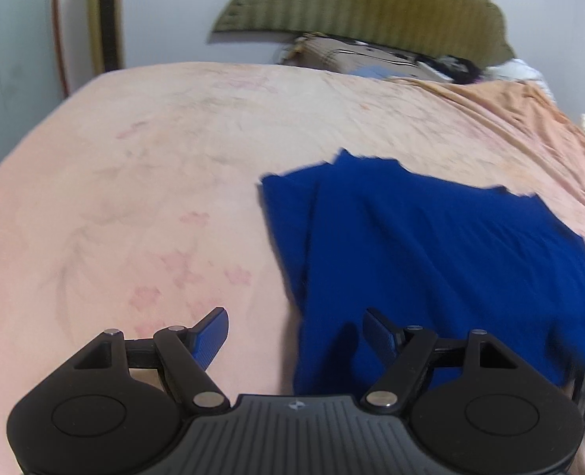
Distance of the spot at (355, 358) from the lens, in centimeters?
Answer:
Estimated at 16cm.
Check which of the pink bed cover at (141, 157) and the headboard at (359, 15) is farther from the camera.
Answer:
I think the headboard.
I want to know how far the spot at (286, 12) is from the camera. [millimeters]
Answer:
The depth is 1027mm.
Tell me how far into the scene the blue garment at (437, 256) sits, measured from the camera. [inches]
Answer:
Looks like 9in.
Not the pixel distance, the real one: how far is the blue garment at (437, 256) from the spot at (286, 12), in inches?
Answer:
Looks like 51in.
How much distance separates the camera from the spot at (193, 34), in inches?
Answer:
Maybe 40in.
